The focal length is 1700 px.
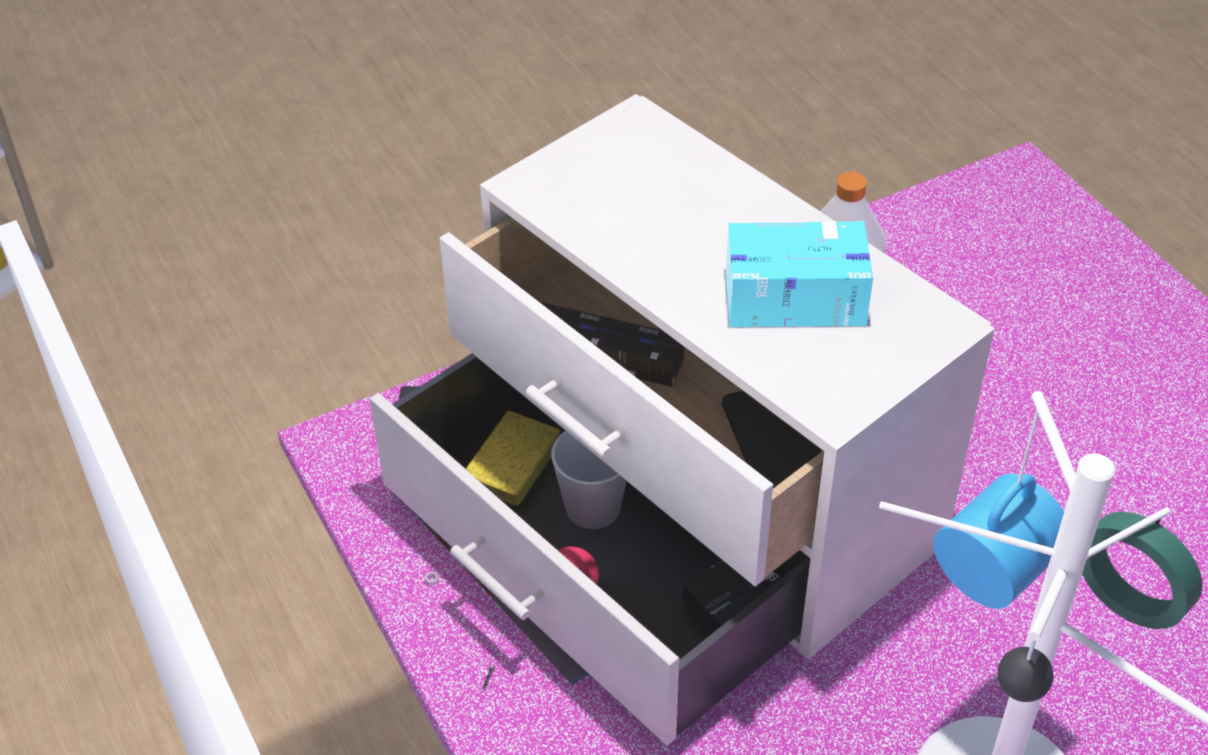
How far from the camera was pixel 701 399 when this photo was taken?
1726 mm

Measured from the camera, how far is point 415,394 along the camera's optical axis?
5.894 ft

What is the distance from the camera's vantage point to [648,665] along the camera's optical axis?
1566 millimetres

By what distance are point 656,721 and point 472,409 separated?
1.441 ft

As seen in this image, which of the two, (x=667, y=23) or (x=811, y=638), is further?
(x=667, y=23)

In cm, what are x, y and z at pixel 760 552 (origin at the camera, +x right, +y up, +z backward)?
(14.1, -15.8, -153.3)

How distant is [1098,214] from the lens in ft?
7.118

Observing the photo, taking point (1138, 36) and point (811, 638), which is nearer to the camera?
point (811, 638)

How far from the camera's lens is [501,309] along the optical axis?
167.1 centimetres

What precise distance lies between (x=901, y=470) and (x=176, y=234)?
2279 mm

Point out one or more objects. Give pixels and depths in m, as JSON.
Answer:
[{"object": "mug", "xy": [995, 561], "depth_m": 1.442}, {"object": "sponge", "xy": [514, 458], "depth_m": 1.843}]

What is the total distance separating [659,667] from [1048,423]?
43.1 cm

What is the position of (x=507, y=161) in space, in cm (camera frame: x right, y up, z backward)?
(-21.0, 46.7, -367.4)

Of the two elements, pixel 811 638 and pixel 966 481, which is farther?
pixel 966 481

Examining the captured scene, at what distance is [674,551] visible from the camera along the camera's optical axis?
1789 mm

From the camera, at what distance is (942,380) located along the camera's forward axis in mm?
1557

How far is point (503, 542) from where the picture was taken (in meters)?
1.681

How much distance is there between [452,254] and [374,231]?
6.137ft
